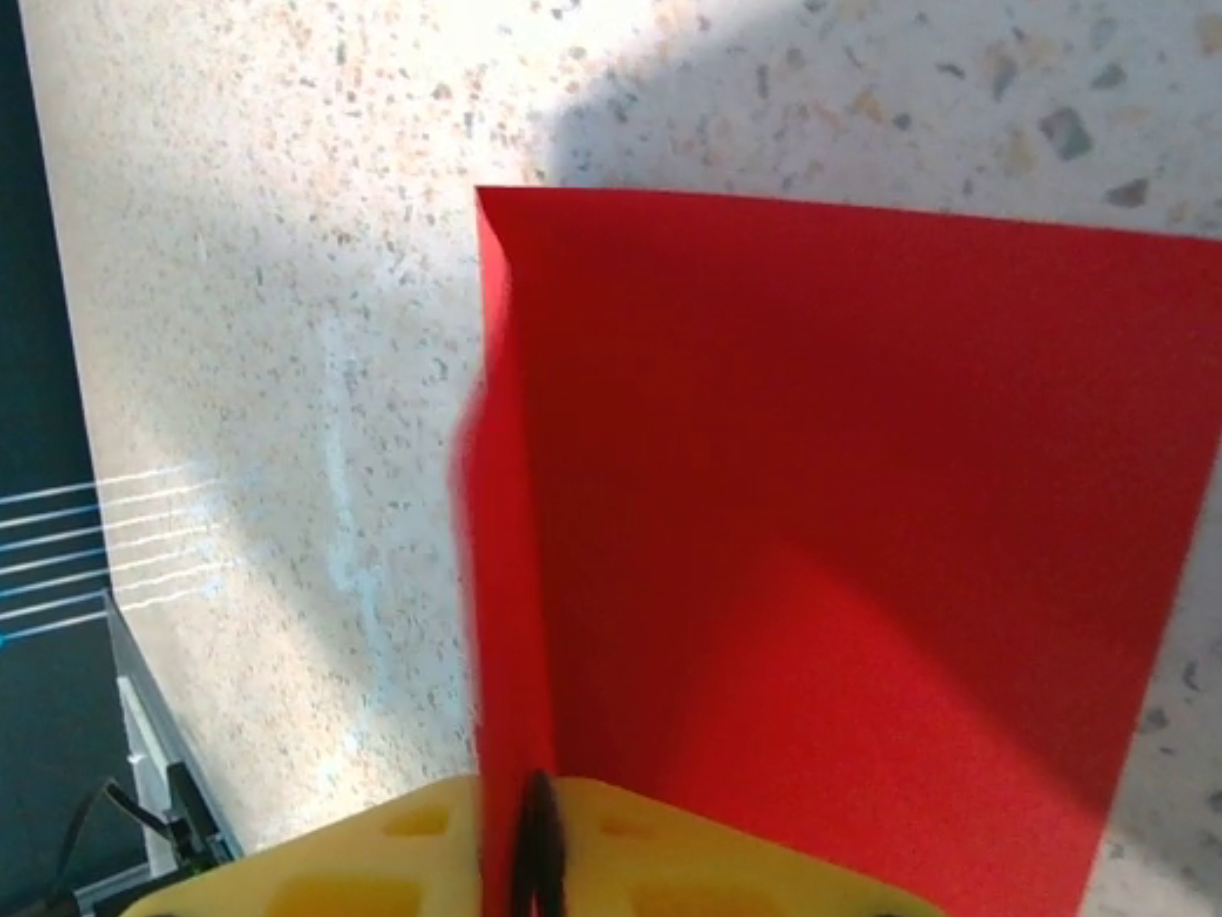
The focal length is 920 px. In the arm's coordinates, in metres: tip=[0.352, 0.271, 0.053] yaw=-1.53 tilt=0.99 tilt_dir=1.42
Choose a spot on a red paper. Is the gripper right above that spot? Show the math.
Red paper: pixel (829, 481)
Spot straight below the gripper: (772, 709)
Error right in the image ≈ 0.004 m
Error up in the image ≈ 0.030 m
Image right, in the arm's axes = (cos(yaw), sin(yaw)) = (cos(-1.53), sin(-1.53)) = (0.041, -0.999)
Image up, in the arm's axes = (-sin(yaw), cos(yaw)) = (0.999, 0.041)
Move = error right × image right + error up × image up = 0.004 × (0.041, -0.999) + 0.030 × (0.999, 0.041) = (0.030, -0.003) m
Goal = tip + move = (0.352, 0.271) + (0.030, -0.003) = (0.382, 0.268) m
Length of the move = √(0.030² + (-0.003)²) = 0.030 m
Lined up (within 0.02 m)? 0.030 ≥ 0.02, so no
